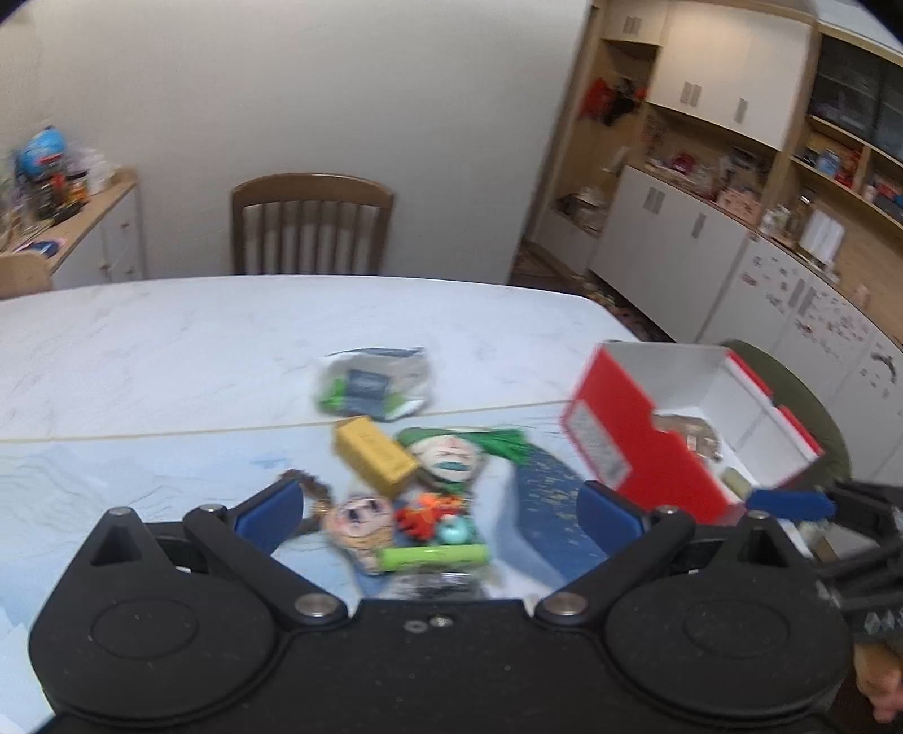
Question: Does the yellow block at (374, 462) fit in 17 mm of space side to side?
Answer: No

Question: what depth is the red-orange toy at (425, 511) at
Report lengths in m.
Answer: 0.306 m

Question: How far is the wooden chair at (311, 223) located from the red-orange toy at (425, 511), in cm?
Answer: 102.0 cm

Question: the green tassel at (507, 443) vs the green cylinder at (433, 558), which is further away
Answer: The green tassel

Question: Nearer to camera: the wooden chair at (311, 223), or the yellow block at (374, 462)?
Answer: The yellow block

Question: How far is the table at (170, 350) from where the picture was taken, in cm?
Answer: 40.8 cm

